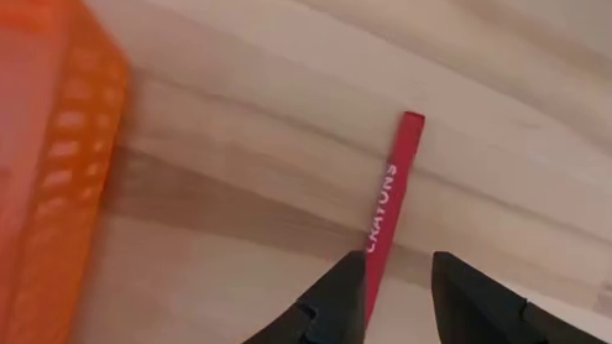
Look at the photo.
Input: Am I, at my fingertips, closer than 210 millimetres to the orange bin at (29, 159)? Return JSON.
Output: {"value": true}
